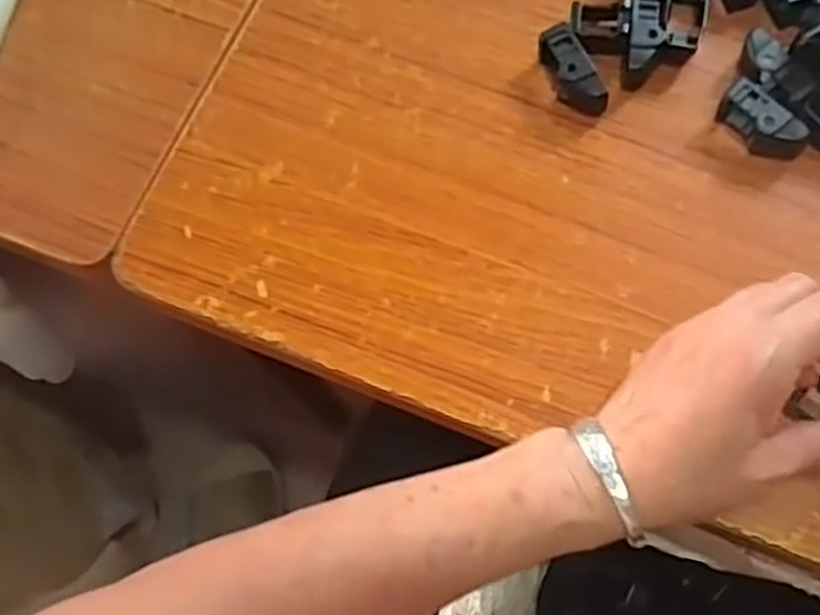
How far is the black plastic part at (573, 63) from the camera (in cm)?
46.3
